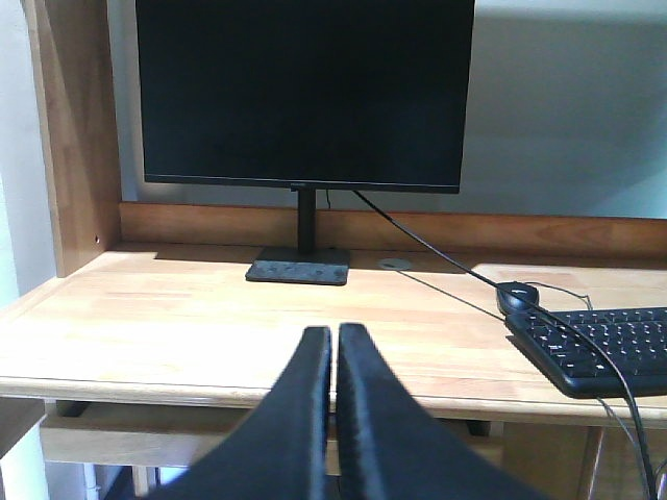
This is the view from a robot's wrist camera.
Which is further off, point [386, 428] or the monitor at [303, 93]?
The monitor at [303, 93]
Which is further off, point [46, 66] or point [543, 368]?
Point [46, 66]
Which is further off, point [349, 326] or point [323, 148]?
Point [323, 148]
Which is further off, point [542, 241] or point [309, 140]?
Point [542, 241]
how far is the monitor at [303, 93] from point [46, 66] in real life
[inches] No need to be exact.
Approximately 15 inches
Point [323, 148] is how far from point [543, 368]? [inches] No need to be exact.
Approximately 19 inches
